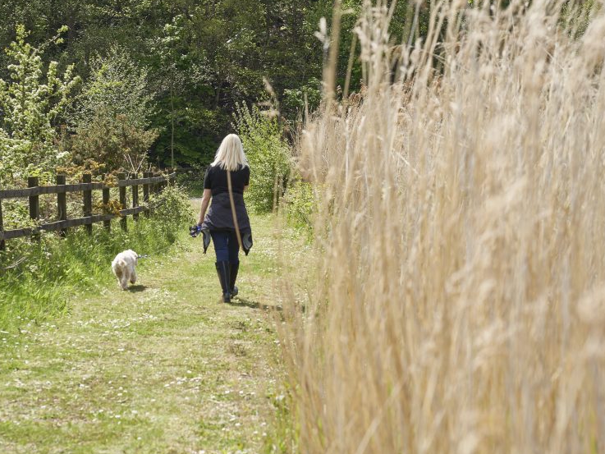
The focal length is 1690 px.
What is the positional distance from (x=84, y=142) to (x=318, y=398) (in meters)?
29.4

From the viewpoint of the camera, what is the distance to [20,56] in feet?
90.5

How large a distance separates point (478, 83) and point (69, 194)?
66.2ft

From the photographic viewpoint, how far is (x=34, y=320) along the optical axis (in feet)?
46.7

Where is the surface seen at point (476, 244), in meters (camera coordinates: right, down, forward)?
(0.34, 0.03, 3.34)

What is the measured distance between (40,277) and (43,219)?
3.39 m

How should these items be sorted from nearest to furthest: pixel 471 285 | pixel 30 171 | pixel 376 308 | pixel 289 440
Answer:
1. pixel 471 285
2. pixel 376 308
3. pixel 289 440
4. pixel 30 171

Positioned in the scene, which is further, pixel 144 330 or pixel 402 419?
pixel 144 330

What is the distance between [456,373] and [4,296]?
1166 centimetres

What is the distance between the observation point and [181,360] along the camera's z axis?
1219 centimetres

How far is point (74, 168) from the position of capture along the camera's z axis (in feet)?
83.7

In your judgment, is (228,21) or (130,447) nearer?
(130,447)

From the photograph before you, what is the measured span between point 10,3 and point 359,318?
2823 inches

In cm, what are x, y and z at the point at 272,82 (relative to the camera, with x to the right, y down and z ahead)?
(-127, -604, 7087)

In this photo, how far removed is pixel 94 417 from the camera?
9649 millimetres

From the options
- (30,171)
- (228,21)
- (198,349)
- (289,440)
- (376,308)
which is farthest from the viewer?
(228,21)

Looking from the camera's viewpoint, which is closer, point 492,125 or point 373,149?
point 492,125

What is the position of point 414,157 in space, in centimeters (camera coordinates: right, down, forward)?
(37, -23, 561)

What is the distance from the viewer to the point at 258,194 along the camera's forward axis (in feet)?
130

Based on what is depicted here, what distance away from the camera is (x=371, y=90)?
4755mm

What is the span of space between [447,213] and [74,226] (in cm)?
1804

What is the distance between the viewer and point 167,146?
71890 mm

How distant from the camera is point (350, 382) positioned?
169 inches
